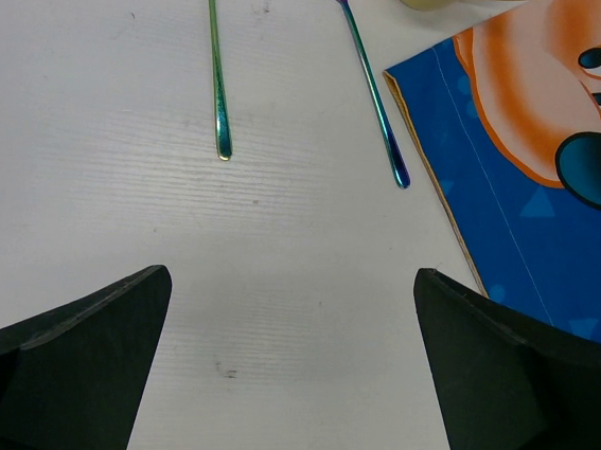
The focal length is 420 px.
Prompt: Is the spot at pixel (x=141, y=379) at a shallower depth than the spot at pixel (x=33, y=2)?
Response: yes

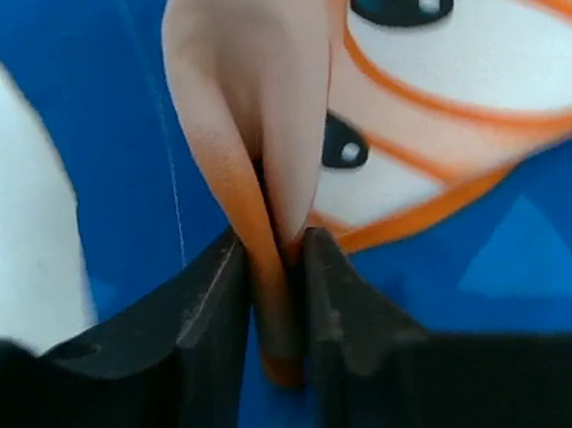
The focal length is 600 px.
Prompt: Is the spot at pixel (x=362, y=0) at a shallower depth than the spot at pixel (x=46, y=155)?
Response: yes

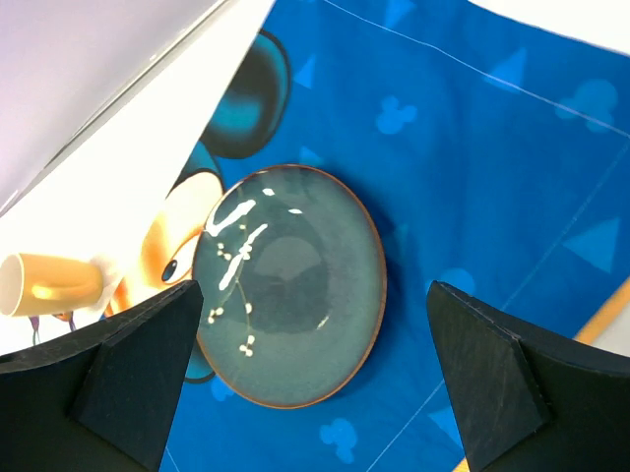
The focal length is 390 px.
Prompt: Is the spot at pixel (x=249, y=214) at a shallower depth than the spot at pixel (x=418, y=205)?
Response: no

